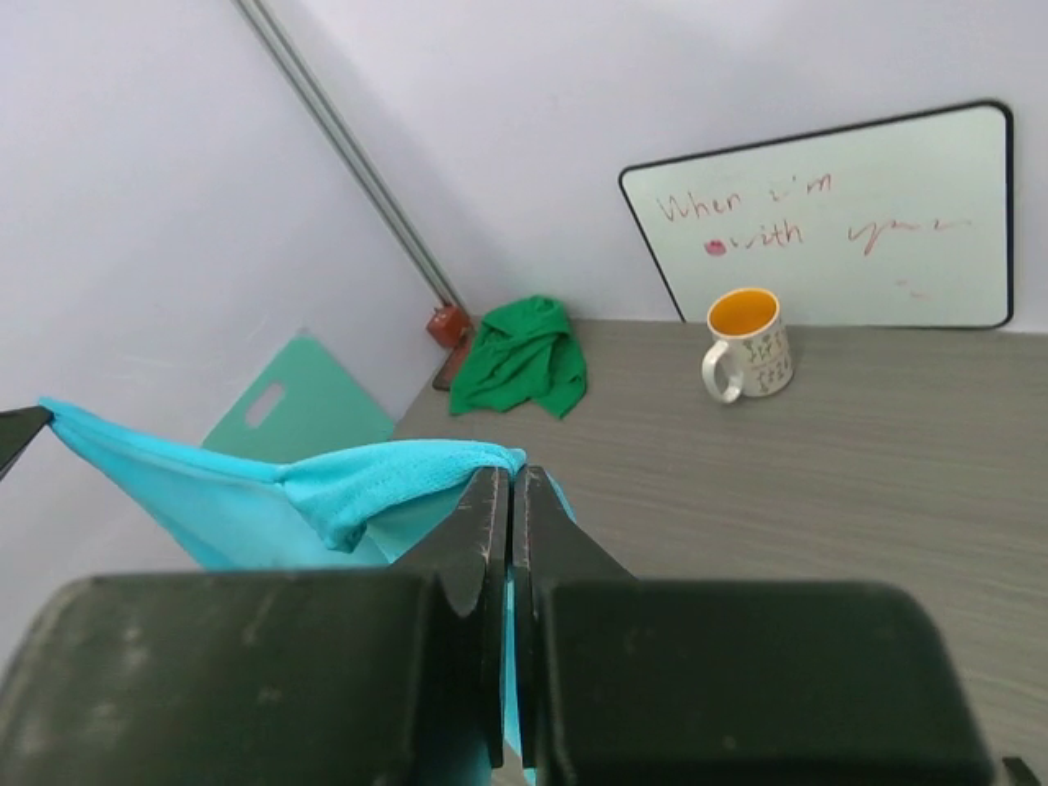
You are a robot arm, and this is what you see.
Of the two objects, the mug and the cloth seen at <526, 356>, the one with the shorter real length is the mug.
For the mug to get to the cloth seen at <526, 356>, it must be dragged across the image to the left.
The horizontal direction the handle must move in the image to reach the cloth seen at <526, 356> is left.
